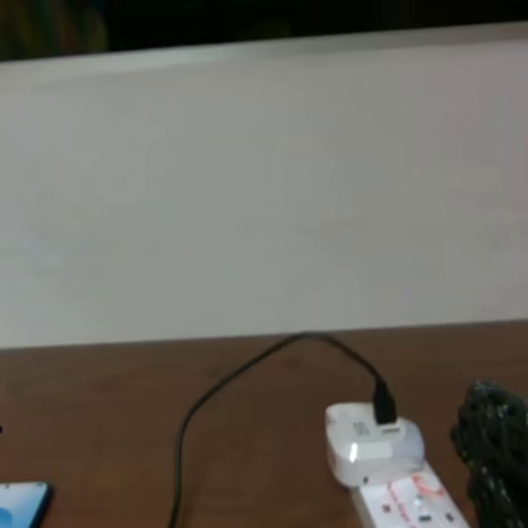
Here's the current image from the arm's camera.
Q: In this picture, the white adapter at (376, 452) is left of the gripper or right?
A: right
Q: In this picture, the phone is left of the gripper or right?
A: left
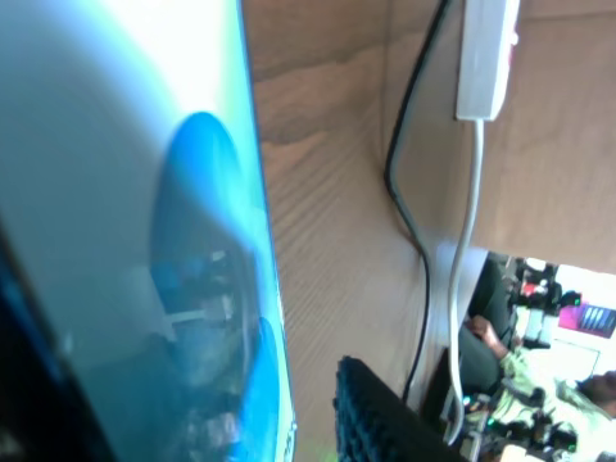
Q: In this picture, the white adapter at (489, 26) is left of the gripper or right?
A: right
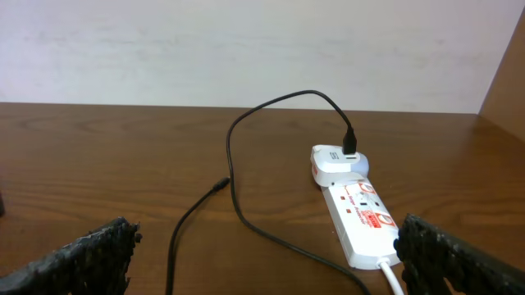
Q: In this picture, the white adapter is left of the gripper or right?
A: right
